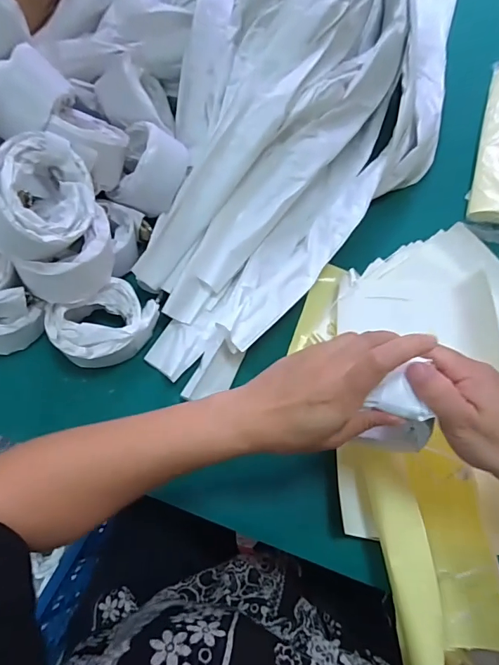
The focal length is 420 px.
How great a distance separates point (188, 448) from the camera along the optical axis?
0.296 metres

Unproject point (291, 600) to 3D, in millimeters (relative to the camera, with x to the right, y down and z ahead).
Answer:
(44, 281, 424)

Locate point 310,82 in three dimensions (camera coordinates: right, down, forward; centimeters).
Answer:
(6.6, -27.1, 48.5)

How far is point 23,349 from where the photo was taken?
458mm

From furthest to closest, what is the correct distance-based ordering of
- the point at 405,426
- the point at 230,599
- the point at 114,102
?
the point at 114,102 → the point at 230,599 → the point at 405,426

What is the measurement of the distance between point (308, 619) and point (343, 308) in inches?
12.92

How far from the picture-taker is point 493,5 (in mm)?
759

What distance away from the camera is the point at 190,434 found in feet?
0.971

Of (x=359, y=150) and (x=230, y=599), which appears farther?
(x=359, y=150)

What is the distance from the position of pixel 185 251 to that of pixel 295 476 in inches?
10.37

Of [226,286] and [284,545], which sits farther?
[226,286]

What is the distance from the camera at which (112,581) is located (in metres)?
0.653

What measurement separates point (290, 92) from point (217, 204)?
0.139 meters

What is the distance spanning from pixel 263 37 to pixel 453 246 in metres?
0.319

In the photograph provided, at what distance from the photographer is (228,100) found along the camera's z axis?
0.481m

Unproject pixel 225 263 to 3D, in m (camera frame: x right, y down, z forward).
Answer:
(-0.027, -0.074, 0.465)

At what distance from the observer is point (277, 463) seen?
420 mm

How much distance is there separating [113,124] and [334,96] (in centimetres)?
25.8

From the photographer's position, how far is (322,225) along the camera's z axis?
0.501 meters

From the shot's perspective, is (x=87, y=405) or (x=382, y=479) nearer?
(x=382, y=479)

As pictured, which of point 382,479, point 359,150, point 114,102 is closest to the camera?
point 382,479

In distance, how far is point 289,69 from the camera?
0.484 metres

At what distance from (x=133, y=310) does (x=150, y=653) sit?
302mm
